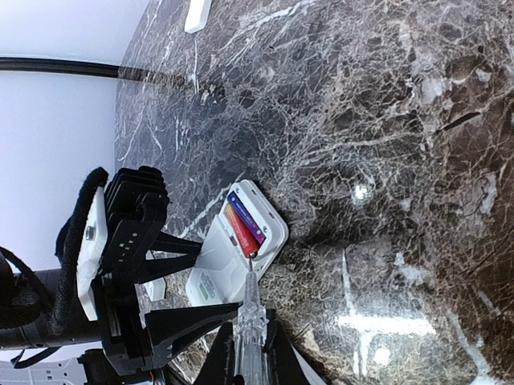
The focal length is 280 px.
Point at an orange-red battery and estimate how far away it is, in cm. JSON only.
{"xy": [249, 244], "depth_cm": 17.0}
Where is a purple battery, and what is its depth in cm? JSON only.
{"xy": [234, 200], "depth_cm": 18.2}
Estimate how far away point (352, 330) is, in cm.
12.6
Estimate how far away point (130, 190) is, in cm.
11.4
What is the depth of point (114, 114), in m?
0.702
